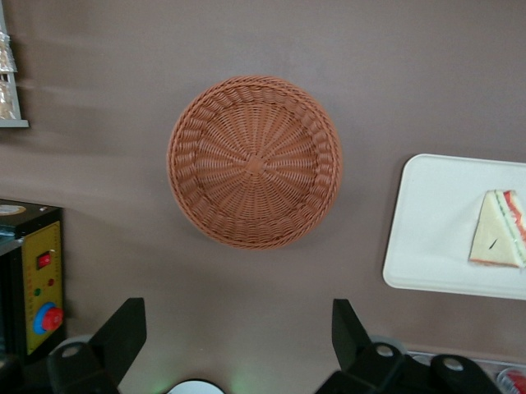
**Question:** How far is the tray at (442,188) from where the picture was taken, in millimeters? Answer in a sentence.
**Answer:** The tray at (442,188) has a depth from the camera of 585 millimeters.

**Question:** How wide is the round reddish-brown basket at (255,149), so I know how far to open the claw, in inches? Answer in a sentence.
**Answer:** The round reddish-brown basket at (255,149) has a width of 11.3 inches.

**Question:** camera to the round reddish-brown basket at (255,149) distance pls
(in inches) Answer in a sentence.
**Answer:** The round reddish-brown basket at (255,149) lies at roughly 22.3 inches from the camera.

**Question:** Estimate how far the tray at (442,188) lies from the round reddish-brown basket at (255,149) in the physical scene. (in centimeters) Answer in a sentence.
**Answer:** A string stretched from the round reddish-brown basket at (255,149) to the tray at (442,188) would measure 35.2 centimeters.

